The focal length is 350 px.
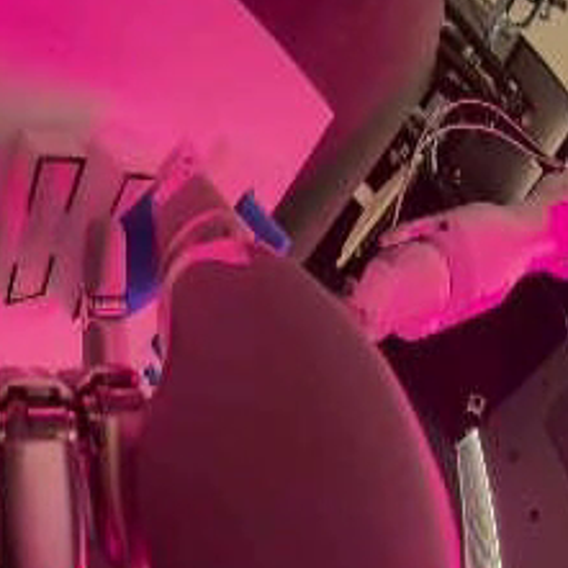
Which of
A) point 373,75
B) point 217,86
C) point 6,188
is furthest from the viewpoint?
point 373,75

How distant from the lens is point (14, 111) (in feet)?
0.255

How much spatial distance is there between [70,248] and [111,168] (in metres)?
0.033

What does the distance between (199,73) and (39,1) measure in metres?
0.080

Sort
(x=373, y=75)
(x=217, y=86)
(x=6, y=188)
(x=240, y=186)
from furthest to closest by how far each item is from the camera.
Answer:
(x=373, y=75), (x=240, y=186), (x=217, y=86), (x=6, y=188)

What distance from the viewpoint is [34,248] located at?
102 millimetres

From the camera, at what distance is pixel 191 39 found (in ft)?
0.416

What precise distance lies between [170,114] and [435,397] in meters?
3.005

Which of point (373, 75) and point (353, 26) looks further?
point (373, 75)

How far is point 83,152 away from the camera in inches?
3.95

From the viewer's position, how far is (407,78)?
0.495 metres

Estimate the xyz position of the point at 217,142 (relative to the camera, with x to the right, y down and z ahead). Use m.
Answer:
(-0.034, -0.063, 0.187)

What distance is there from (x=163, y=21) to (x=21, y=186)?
0.227ft

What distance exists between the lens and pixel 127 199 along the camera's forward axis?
0.122m

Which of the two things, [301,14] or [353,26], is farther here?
[353,26]

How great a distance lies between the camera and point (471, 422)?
2.649m

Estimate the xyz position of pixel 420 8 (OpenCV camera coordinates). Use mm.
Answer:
(169, -243, 354)

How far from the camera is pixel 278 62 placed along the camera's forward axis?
0.637 feet

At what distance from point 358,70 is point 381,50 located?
0.048 metres

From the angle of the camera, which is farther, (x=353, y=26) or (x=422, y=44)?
(x=422, y=44)

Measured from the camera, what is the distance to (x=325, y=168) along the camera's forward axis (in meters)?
0.428

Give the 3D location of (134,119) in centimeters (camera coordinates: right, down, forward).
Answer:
(-5.6, -5.5, 12.5)

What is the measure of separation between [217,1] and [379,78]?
304mm
